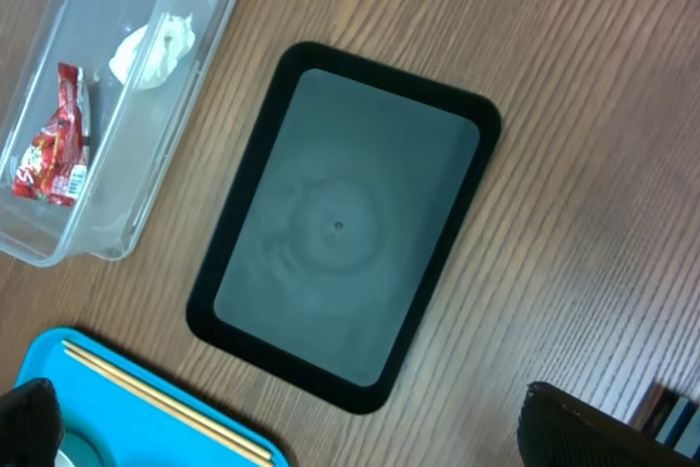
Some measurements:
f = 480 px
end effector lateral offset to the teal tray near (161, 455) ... Left by 126 mm
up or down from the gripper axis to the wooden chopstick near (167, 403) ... Down
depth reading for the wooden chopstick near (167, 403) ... 464 mm
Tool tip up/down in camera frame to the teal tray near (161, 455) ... Down
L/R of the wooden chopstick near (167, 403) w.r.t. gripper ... Left
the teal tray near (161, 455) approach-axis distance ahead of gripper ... 264 mm
